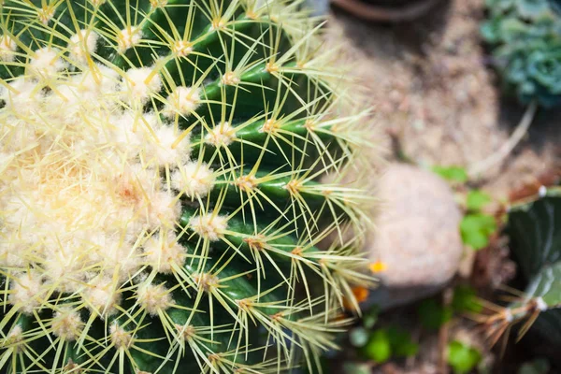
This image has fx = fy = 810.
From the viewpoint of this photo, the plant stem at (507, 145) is 76.9cm away.
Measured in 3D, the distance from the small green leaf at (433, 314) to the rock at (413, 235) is 8.8cm.
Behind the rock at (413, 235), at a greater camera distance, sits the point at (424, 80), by 12.3cm.
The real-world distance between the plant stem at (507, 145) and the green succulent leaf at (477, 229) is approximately 11.6cm.
